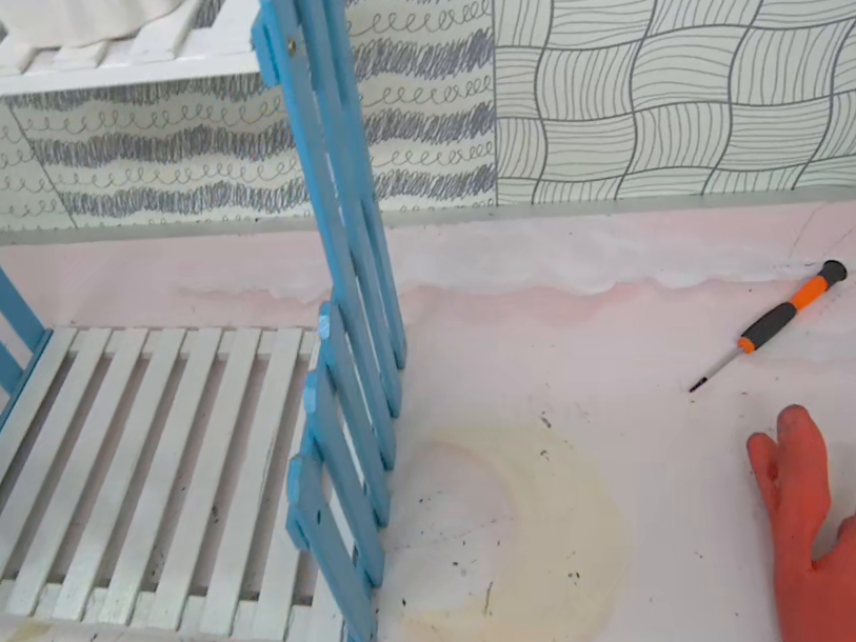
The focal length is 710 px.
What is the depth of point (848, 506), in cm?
39.2
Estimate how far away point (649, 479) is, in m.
0.42
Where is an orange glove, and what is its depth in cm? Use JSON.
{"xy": [843, 595], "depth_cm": 33.8}
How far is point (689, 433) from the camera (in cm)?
43.8
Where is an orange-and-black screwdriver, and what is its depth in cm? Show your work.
Position in the image: (830, 279)
Endpoints: (688, 389), (842, 264)
Size in pixels = sqrt((842 - 688)^2 + (389 - 264)^2) = 198 px
Physical size: about 13.8 cm
Depth = focal length * physical size / size in pixels = 710 * 13.8 / 198 = 49.5 cm
